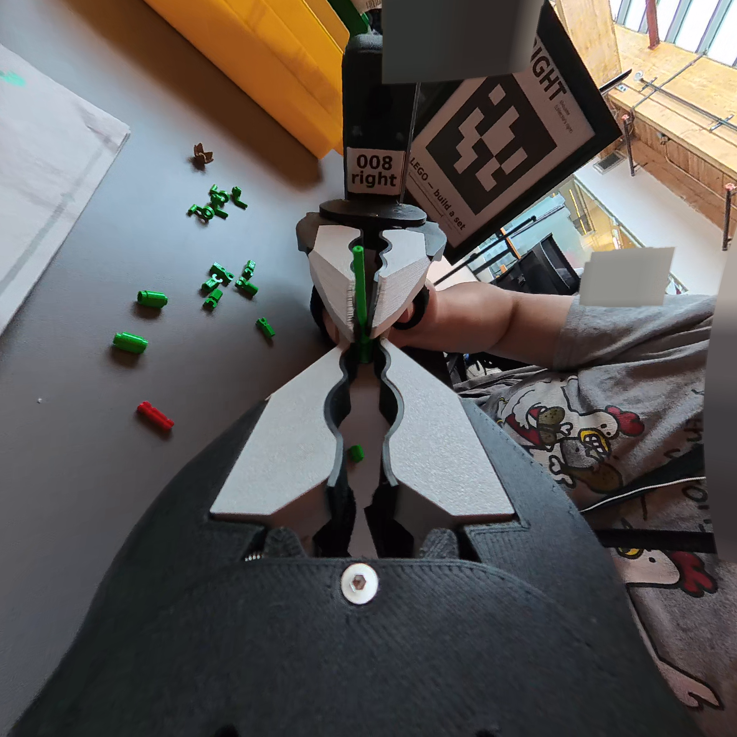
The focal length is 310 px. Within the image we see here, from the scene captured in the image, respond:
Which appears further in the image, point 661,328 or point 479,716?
point 661,328

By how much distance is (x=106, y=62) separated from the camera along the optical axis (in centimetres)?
21.0

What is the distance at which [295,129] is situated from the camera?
15.02 inches

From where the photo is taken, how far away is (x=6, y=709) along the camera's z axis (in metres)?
0.080

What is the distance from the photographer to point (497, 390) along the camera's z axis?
1.406 ft

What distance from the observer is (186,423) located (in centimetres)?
14.5

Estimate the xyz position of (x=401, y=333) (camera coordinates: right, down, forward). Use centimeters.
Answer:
(2.9, -3.1, 27.3)

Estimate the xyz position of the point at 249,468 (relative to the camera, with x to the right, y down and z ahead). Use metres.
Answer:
(-0.029, 0.024, 0.074)

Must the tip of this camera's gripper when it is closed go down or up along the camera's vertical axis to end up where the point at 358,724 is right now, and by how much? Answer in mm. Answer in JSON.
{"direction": "down", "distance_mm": 58}

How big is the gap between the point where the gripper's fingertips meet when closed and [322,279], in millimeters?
35

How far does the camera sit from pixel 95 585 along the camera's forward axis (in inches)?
3.98

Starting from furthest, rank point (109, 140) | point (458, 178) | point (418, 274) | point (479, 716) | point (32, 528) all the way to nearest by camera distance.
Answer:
point (458, 178) → point (109, 140) → point (418, 274) → point (32, 528) → point (479, 716)

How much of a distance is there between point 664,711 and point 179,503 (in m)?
0.086

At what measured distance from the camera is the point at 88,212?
155mm

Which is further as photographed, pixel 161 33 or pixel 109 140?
pixel 161 33

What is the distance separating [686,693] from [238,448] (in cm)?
38.2

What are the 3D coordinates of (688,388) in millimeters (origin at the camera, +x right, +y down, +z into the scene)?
(301, 19, 291)

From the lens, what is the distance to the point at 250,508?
0.215ft

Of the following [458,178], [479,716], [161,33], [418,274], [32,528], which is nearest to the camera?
[479,716]

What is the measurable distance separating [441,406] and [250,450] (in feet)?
0.179

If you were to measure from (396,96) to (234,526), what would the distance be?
0.228 metres

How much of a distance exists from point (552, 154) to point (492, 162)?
0.302 feet

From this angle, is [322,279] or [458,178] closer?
[322,279]

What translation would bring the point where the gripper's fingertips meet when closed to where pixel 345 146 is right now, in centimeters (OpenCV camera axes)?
(-1.5, -13.2, 5.2)

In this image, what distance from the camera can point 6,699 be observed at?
8.1cm

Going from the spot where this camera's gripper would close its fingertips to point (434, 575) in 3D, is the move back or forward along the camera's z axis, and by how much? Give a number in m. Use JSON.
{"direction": "back", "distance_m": 0.102}

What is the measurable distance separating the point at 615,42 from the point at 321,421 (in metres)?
7.713
